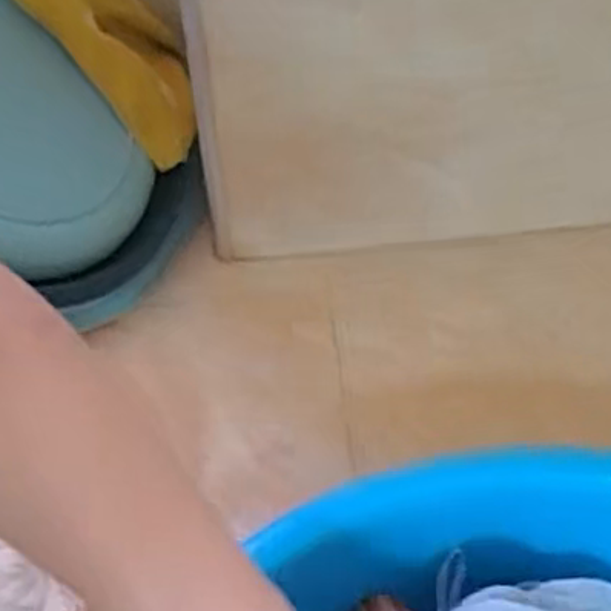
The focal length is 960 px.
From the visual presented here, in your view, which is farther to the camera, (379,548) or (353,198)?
(353,198)

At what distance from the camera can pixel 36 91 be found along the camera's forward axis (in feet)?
2.719

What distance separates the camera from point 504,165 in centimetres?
84.0

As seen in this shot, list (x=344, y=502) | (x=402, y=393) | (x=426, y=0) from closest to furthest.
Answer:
(x=344, y=502), (x=426, y=0), (x=402, y=393)

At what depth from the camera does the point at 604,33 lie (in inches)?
29.36

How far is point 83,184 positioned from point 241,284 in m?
0.166

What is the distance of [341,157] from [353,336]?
0.154 m

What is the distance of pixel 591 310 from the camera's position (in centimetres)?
85.7

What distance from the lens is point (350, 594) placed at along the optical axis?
0.540 m

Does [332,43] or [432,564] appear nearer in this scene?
[432,564]

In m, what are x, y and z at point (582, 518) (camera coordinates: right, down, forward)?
(0.156, 0.119, 0.537)

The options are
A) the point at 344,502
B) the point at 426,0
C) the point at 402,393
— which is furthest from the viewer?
the point at 402,393

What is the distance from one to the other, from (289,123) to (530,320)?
275 mm

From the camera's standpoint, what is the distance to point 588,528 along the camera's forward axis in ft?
1.772

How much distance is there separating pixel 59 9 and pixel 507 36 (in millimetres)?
369

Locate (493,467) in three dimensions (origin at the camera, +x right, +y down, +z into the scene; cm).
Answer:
(10.4, 8.9, 52.9)

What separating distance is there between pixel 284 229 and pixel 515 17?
27.7 cm

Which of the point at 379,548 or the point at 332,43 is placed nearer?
the point at 379,548

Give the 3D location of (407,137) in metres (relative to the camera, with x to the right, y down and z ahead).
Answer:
(0.086, -0.141, 0.802)

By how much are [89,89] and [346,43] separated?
241 mm

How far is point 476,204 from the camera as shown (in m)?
0.865

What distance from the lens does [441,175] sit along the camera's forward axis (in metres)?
0.836

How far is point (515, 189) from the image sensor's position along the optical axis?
0.863m
